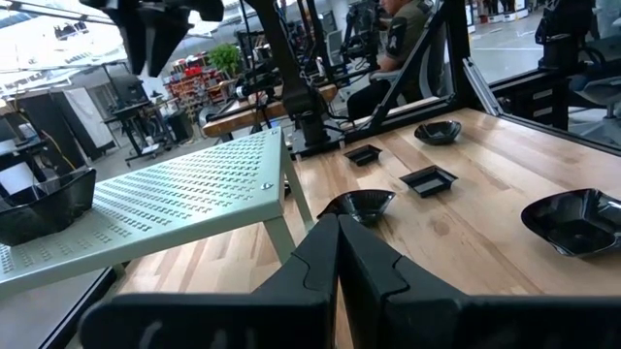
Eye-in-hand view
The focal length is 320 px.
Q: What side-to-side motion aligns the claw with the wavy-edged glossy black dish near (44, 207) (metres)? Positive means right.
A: -0.288
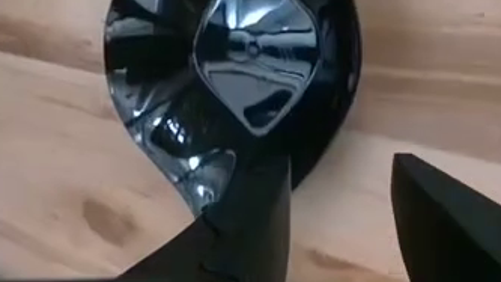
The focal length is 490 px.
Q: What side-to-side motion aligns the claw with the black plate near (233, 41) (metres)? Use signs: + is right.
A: -0.028
